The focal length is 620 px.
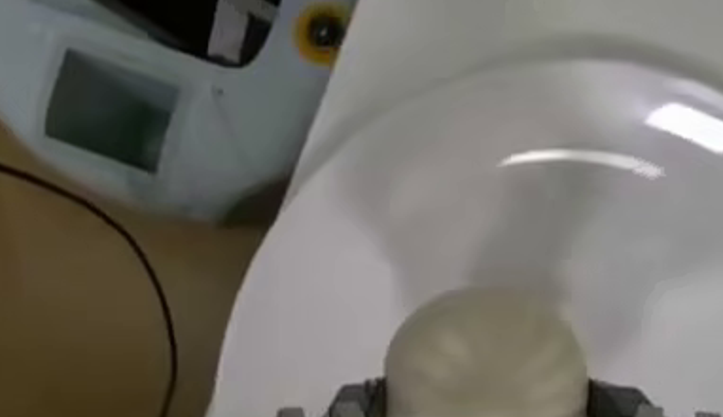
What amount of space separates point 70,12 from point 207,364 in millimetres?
560

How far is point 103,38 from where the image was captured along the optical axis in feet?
2.963

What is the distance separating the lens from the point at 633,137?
275mm

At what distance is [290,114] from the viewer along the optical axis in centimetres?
86.4

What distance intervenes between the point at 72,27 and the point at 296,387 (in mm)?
787

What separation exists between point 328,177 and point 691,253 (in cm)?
17.3

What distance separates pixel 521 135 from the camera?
283mm

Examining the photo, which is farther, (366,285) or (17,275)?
(17,275)

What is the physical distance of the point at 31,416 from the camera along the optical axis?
1113mm

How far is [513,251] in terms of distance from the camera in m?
0.288

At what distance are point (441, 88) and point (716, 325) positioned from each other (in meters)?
0.170

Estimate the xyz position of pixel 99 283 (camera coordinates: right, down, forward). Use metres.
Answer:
(-0.439, 0.129, 1.123)

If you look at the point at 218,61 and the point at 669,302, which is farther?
the point at 218,61

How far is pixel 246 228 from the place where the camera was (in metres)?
1.089

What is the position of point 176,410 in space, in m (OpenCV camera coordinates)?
(-0.304, 0.337, 1.071)

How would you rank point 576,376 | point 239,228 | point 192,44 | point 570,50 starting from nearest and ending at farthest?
1. point 576,376
2. point 570,50
3. point 192,44
4. point 239,228

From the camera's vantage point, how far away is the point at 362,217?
28.7 centimetres

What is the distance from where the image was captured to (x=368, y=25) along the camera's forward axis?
32.0 cm

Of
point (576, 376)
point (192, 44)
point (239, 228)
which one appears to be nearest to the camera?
point (576, 376)

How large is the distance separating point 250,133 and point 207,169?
0.254ft

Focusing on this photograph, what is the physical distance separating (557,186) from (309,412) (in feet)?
0.515

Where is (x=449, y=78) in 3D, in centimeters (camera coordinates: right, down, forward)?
(4.4, -6.4, 30.9)
